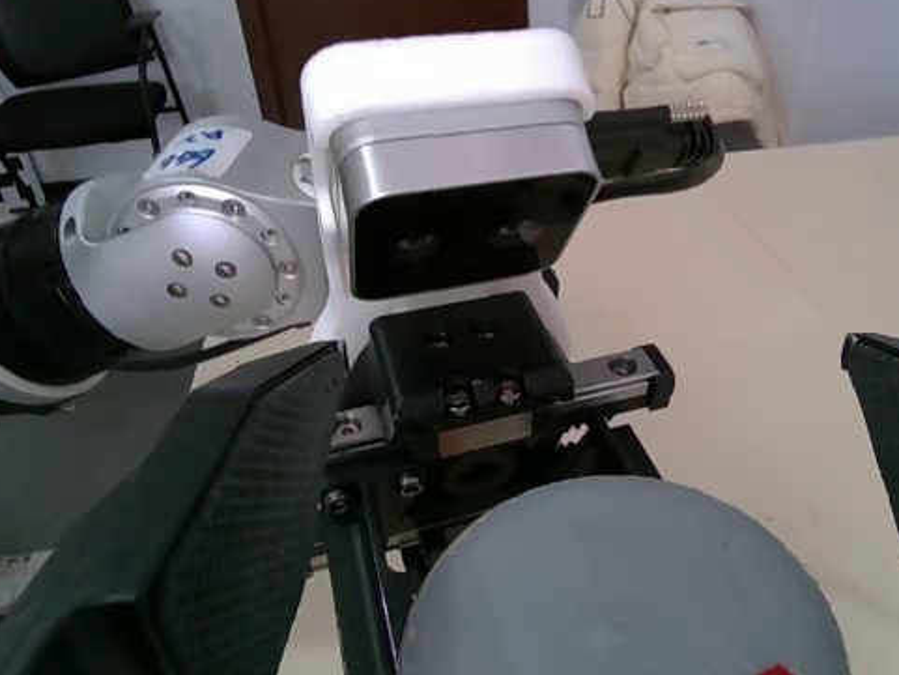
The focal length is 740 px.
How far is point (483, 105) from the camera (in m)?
0.110
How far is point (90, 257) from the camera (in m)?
0.208
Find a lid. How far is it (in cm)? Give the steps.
Position in the image: (619, 621)
Endpoints: (412, 614), (832, 614)
Size in the image = 832 - 412 = 420 px
Real size ≈ 5.0 cm
Distance = focal length * real size / size in the image = 740 * 5.0 / 420 = 8.8 cm
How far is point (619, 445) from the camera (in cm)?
14.7
